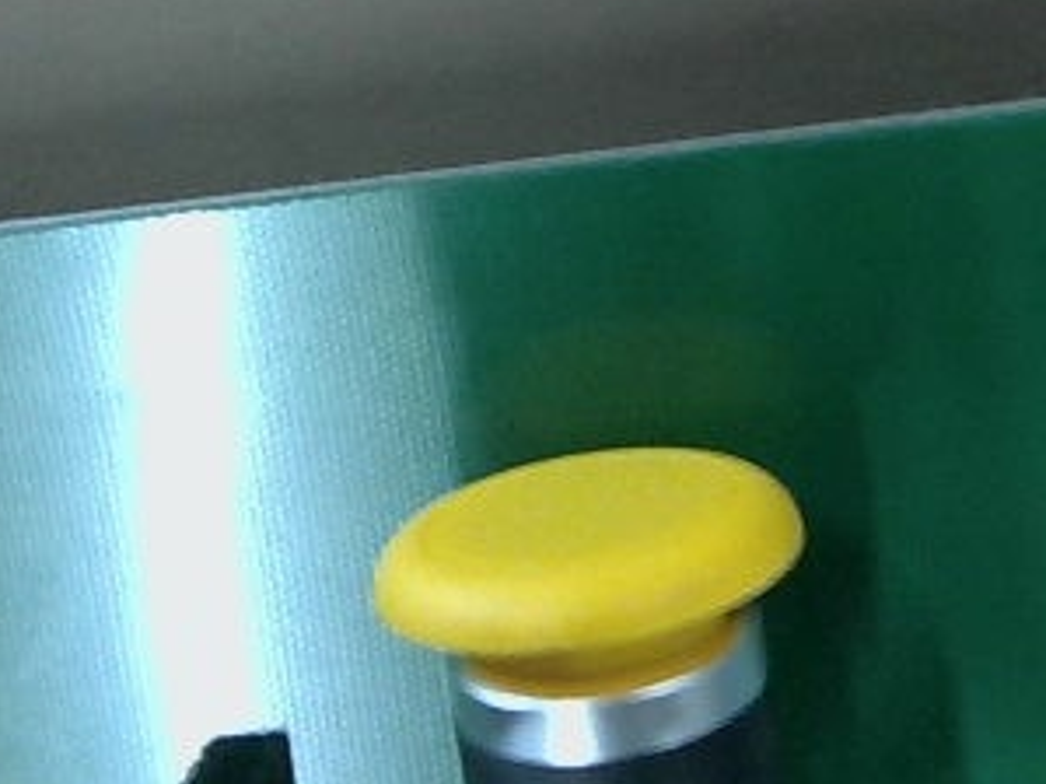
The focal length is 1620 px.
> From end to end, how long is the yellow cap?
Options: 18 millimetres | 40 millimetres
40 millimetres
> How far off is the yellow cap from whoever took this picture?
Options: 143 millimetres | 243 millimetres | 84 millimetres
143 millimetres
